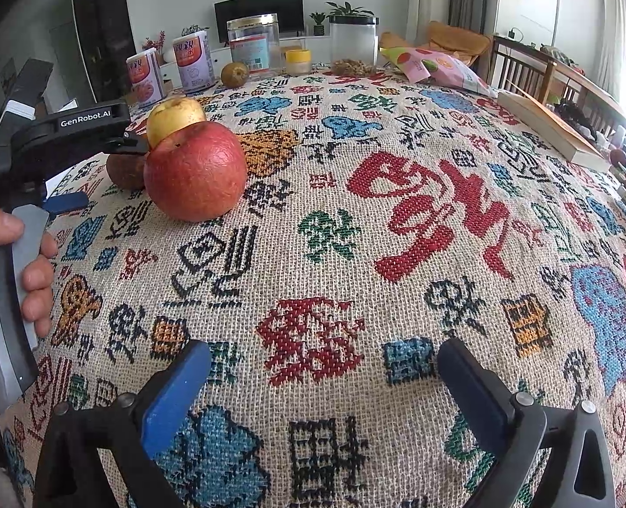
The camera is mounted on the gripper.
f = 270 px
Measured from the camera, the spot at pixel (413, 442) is 8 centimetres away.
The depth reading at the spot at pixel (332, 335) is 11 centimetres.
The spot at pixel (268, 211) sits 17 centimetres from the camera.
